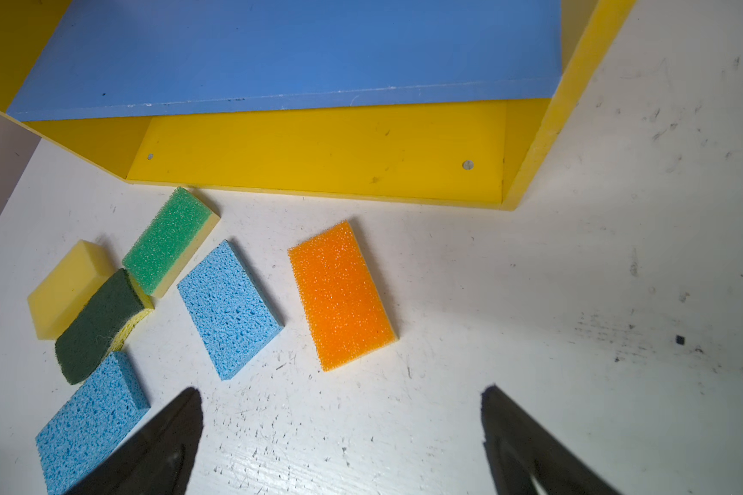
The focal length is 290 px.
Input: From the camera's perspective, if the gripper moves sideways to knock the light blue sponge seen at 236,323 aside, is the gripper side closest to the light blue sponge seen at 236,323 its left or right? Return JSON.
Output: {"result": "left"}
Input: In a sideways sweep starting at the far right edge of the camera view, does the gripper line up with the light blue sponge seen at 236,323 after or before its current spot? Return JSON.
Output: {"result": "after"}
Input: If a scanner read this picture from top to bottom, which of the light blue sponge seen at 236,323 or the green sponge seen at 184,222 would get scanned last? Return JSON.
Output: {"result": "the light blue sponge"}
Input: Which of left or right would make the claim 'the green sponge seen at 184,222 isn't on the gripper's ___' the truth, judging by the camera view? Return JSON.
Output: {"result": "right"}
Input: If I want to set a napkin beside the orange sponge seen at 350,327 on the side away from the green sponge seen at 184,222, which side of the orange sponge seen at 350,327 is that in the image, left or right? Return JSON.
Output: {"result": "right"}
